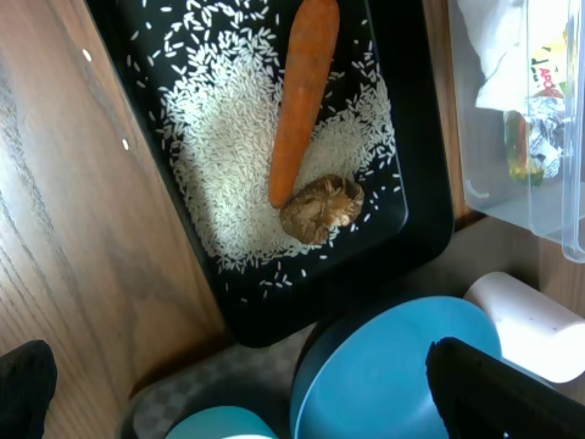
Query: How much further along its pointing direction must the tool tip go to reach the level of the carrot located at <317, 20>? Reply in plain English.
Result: Close to 7.5 inches.
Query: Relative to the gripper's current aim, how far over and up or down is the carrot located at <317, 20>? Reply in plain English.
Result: 1.7 inches to the right and 3.0 inches up.
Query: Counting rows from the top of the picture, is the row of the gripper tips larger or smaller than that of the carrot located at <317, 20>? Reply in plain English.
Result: The row number is larger for the gripper tips.
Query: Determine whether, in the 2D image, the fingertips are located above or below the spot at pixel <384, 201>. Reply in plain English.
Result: The fingertips appear below the spot at pixel <384, 201> in the 2D image.
